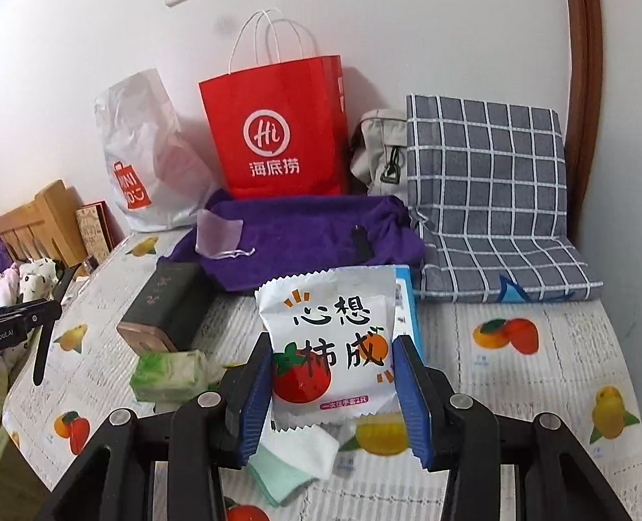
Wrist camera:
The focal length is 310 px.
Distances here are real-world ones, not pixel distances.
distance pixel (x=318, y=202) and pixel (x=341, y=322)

About 0.432 metres.

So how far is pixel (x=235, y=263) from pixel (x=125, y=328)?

Somewhere around 0.200 metres.

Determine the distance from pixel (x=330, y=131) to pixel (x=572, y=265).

Approximately 0.421 metres.

